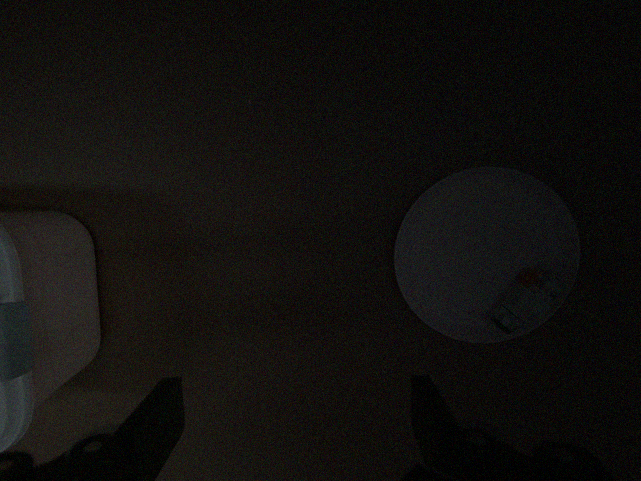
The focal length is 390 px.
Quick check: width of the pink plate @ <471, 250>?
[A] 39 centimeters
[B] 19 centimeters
B
